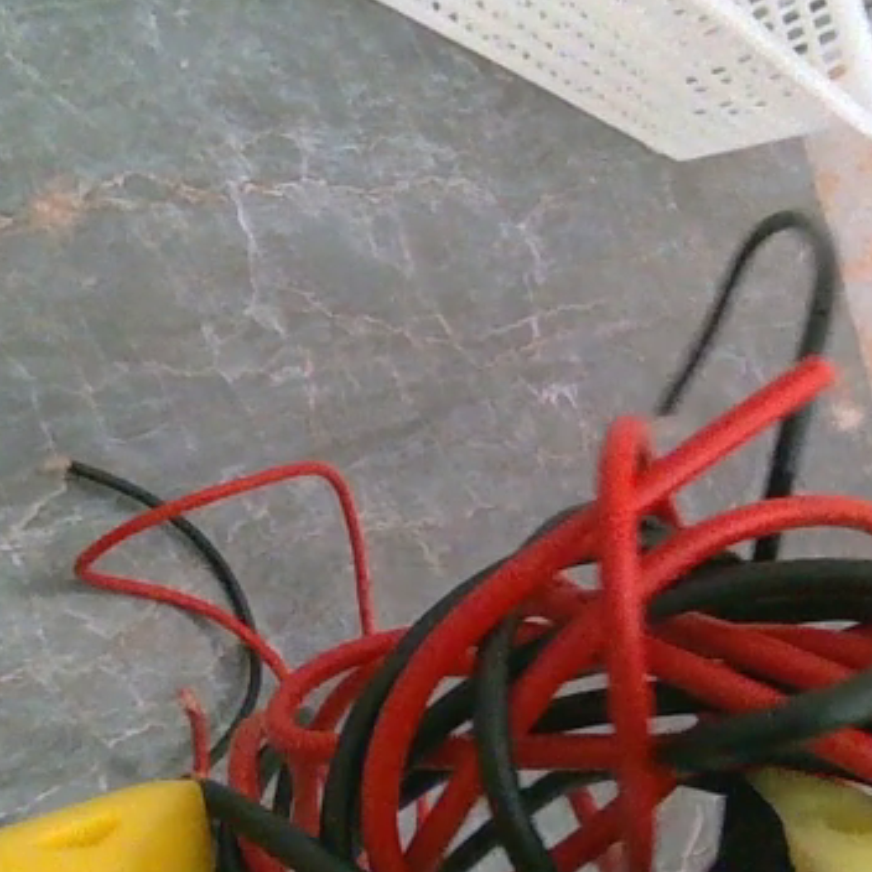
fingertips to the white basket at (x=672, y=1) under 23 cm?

no

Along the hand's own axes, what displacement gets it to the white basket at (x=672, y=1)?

right: 6.8 cm; up: 7.0 cm; forward: 31.7 cm

